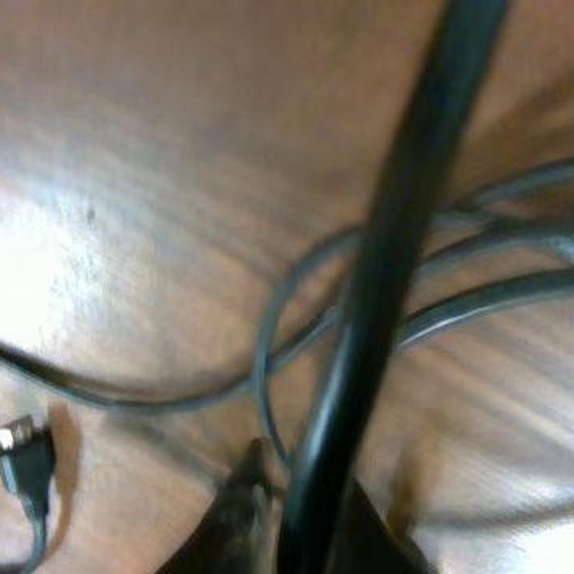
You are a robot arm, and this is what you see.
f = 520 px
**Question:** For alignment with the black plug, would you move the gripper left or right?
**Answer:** left

